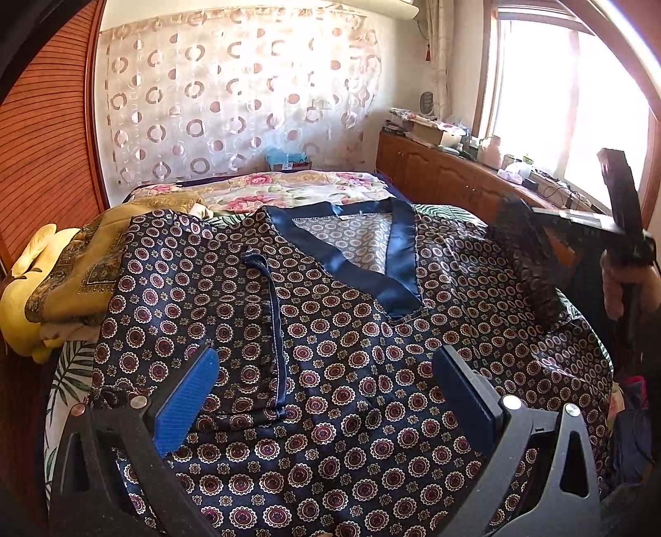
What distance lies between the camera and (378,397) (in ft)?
0.514

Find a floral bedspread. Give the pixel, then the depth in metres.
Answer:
(289, 190), 1.138 metres

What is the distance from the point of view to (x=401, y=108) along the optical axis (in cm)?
178.1

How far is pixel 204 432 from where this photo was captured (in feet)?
0.413

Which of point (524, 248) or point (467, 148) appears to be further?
point (467, 148)

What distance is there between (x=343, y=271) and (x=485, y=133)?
1943 millimetres

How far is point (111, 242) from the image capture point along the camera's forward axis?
0.643 feet

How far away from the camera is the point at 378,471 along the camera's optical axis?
11.8 cm

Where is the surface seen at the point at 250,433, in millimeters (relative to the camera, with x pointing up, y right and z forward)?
(-96, -45, 131)

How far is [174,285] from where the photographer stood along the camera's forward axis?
0.194 meters

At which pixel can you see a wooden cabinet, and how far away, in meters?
(446,174), 1.407 meters

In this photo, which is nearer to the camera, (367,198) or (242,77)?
(367,198)

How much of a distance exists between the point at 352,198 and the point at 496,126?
4.455ft

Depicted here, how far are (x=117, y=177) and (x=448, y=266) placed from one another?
2.204m

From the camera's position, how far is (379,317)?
208mm

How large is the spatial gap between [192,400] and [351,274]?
0.199 meters

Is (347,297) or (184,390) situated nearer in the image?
(184,390)

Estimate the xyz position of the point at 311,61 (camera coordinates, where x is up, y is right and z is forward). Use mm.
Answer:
(1598, -94, 1377)

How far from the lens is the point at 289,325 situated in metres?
0.203
